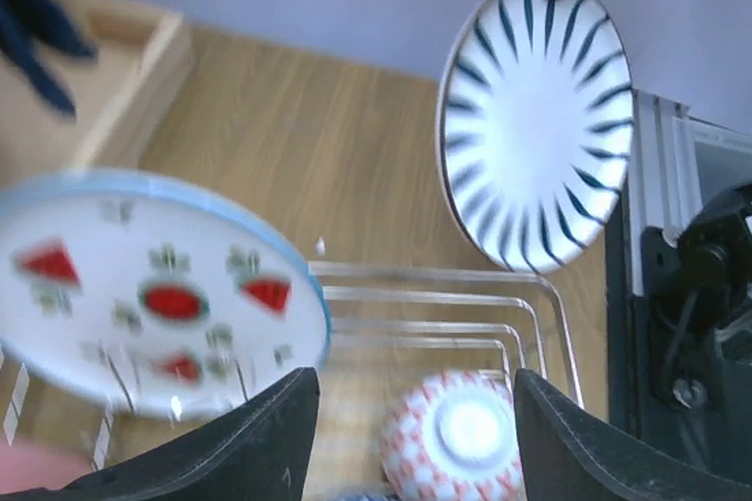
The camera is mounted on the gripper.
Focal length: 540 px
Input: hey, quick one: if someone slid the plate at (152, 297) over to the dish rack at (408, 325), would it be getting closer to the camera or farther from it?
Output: farther
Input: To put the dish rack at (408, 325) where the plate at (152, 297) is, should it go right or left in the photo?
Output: left
